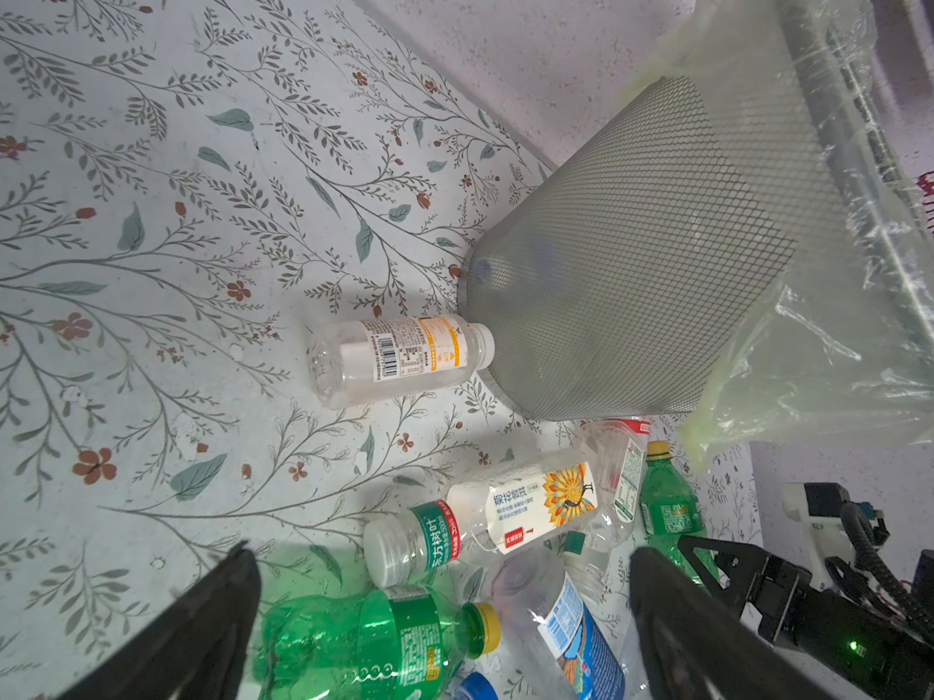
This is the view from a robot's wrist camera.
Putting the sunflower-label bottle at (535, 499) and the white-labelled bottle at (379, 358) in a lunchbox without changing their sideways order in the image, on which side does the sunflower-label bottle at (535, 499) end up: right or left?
Right
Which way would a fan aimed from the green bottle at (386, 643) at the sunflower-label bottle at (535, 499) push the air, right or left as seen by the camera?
Right
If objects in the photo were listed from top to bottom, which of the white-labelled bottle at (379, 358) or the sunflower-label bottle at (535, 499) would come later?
The sunflower-label bottle
